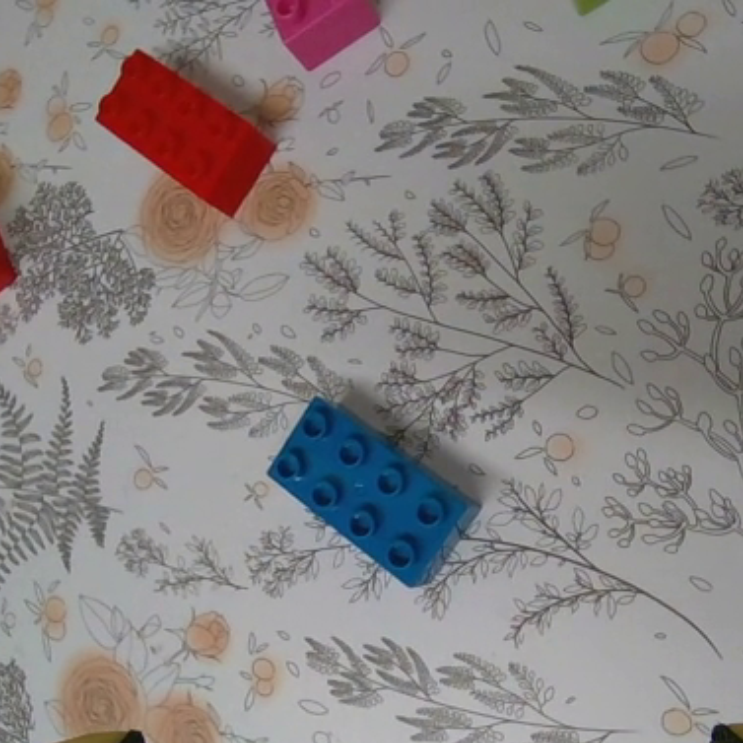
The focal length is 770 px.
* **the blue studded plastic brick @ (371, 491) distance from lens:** 24.5 cm.
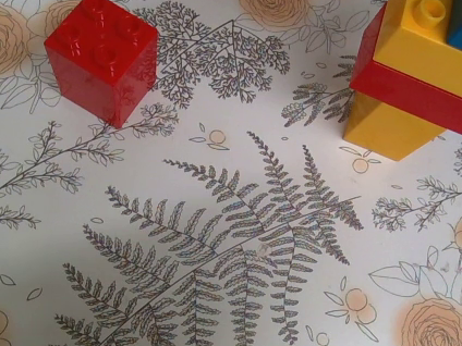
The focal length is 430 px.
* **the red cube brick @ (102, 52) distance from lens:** 16.2 cm.
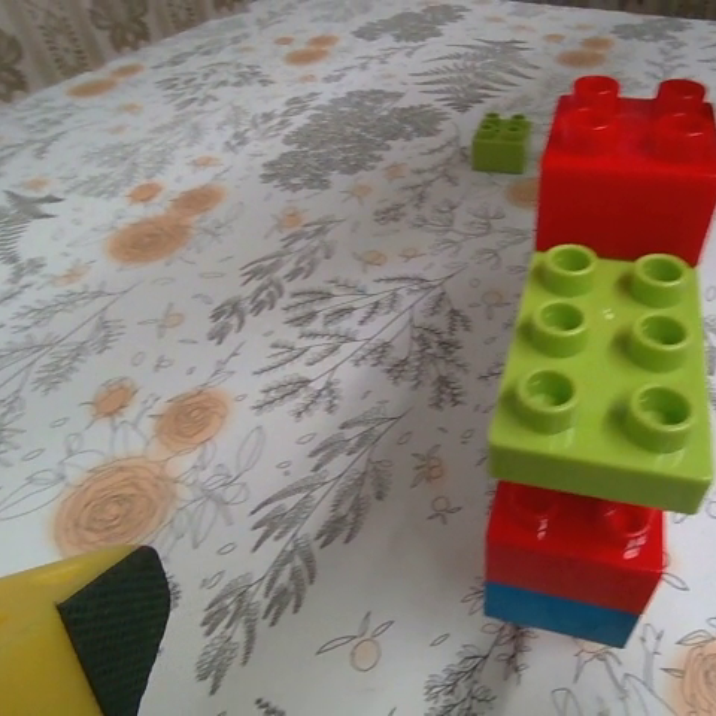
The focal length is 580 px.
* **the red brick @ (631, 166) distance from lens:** 9.7 cm.
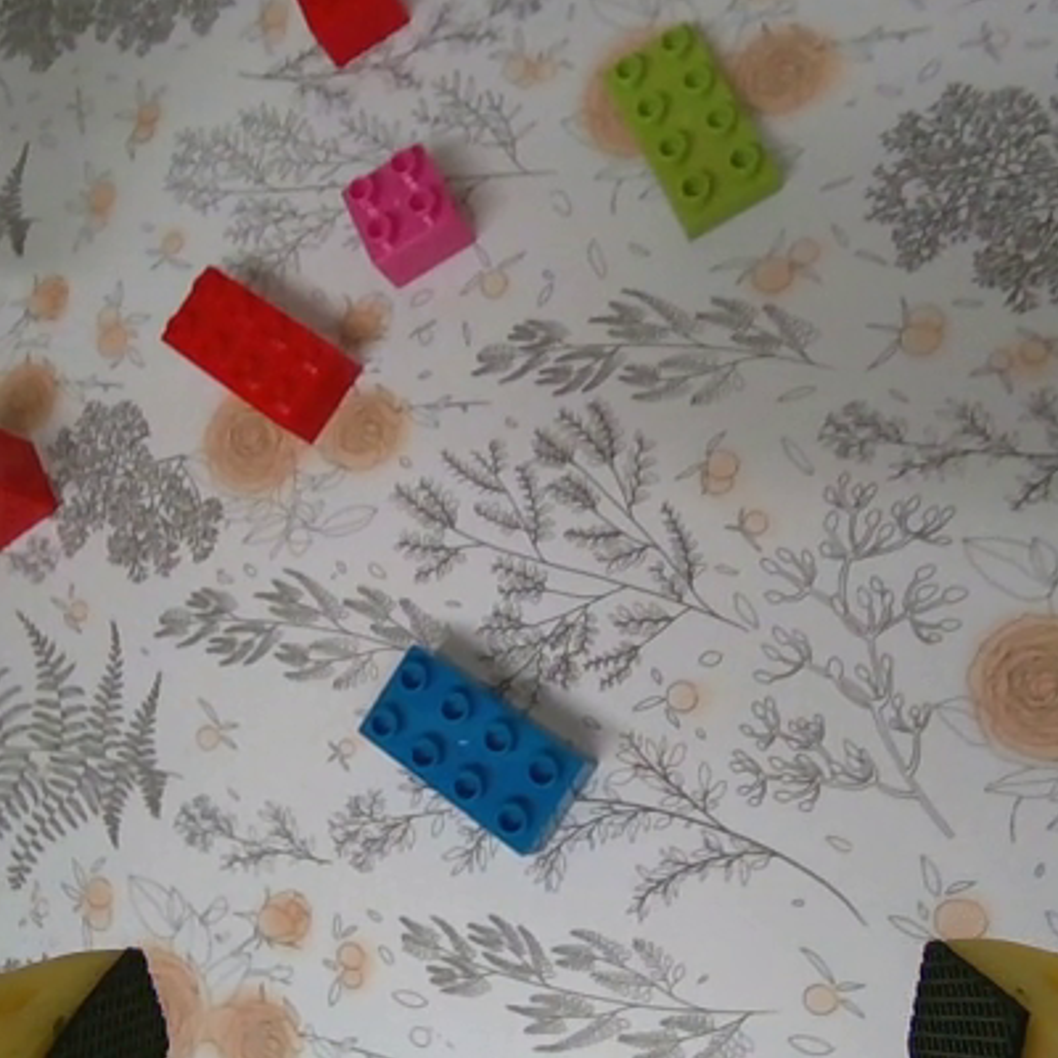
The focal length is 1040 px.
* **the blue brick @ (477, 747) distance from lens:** 29.8 cm.
